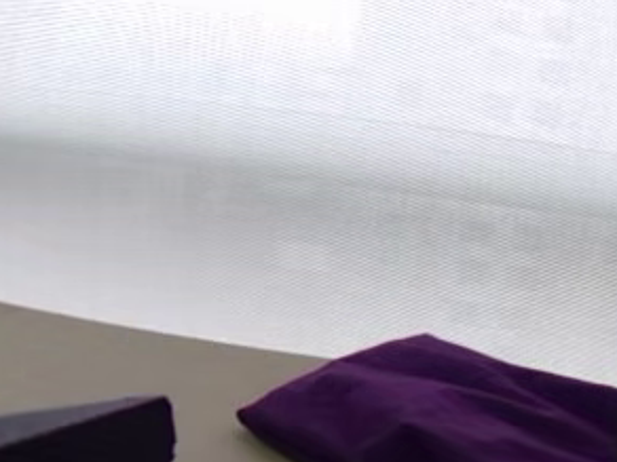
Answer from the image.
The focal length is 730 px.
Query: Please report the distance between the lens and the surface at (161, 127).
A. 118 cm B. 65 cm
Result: B.
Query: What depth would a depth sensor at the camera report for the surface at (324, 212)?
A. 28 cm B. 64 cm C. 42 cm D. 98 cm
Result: B.
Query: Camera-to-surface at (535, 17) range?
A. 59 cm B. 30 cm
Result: A.
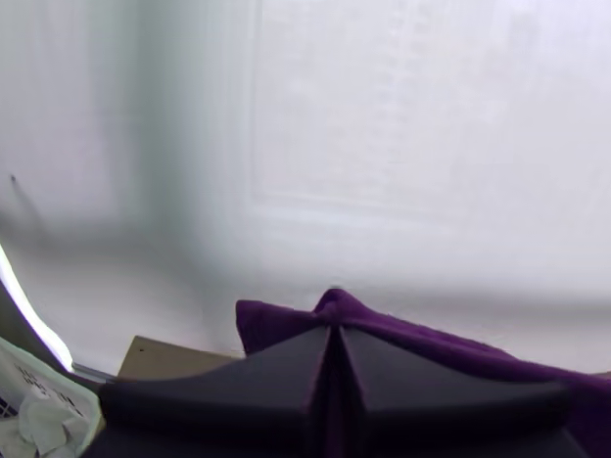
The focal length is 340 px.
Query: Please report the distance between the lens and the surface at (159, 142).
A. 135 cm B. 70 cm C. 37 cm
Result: C.
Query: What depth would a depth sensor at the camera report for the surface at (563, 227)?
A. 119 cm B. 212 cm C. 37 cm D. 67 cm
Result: C.
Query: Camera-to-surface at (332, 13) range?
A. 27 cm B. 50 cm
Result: A.
